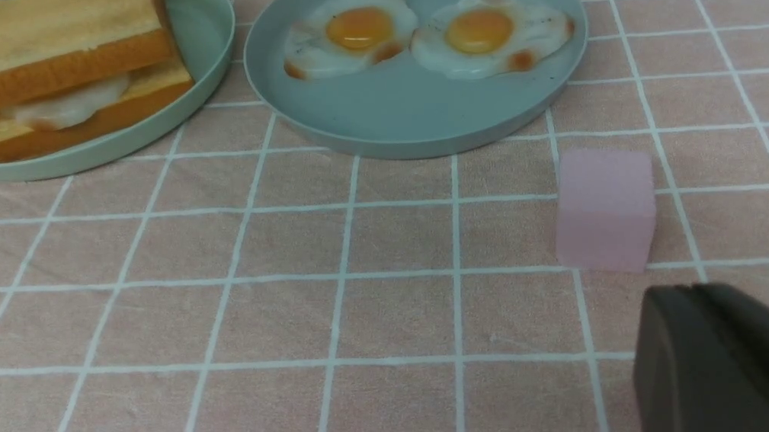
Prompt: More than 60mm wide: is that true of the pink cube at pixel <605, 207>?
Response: Nope.

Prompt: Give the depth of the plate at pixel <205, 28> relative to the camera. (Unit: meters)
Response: It's roughly 0.422m from the lens.

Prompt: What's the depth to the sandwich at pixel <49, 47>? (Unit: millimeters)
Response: The sandwich at pixel <49, 47> sits about 346mm away.

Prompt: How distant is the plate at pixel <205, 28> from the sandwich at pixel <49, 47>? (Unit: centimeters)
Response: Best guess: 9.7cm.

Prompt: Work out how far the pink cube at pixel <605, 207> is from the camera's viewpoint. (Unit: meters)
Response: I'd estimate 0.254m.

